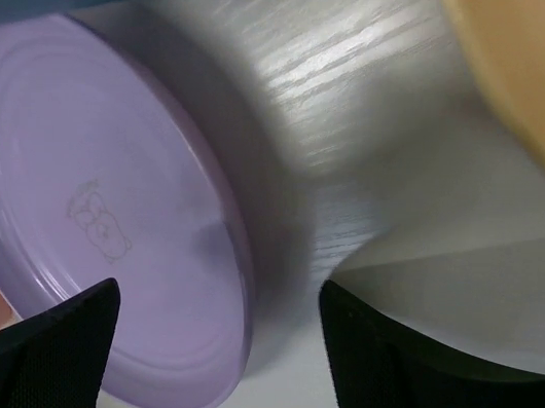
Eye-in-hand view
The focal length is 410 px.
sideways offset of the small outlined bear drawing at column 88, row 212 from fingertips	Left 6.7 centimeters
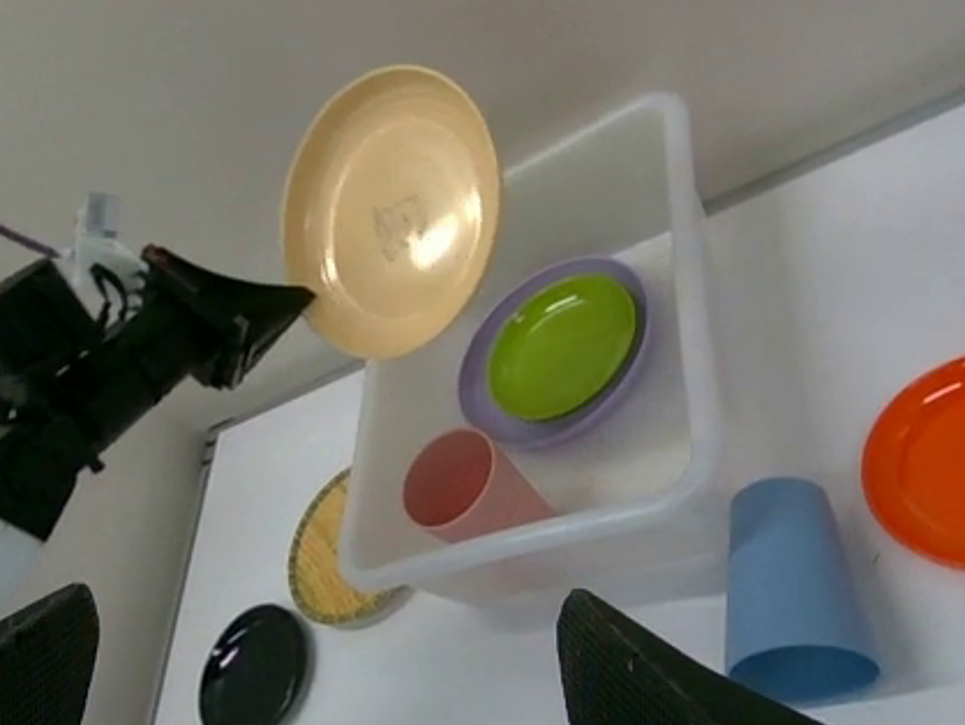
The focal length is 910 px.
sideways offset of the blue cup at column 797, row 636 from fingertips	Right 25.1 centimeters
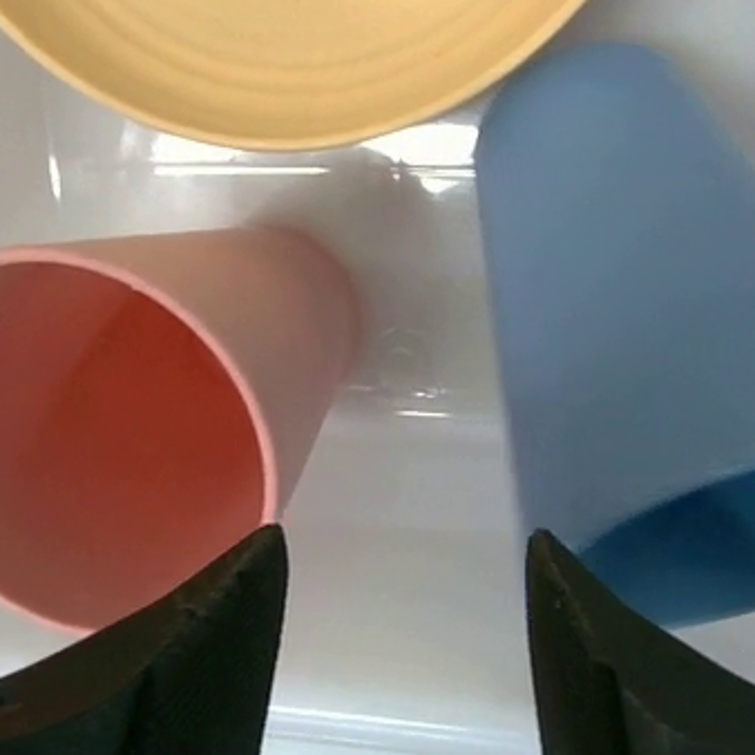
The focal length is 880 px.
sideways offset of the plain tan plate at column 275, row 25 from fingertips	Left 3.8 centimeters
